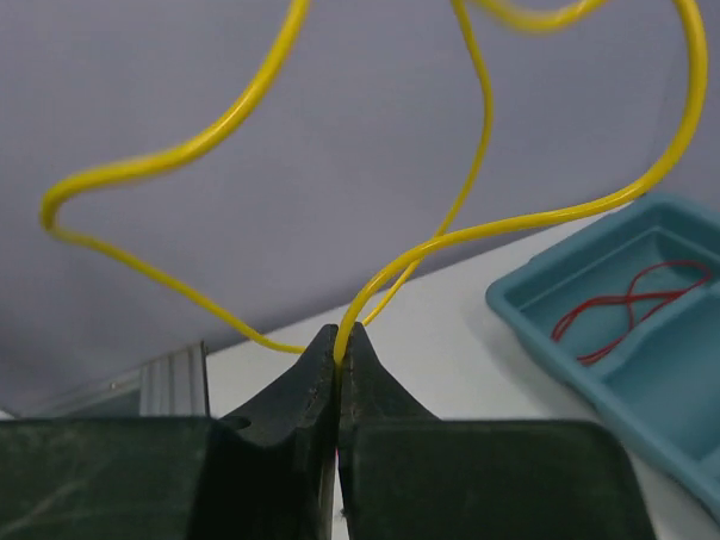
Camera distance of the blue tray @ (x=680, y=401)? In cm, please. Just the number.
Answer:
46.7
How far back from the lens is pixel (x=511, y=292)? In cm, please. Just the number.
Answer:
54.6
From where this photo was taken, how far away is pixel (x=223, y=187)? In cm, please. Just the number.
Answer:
56.0
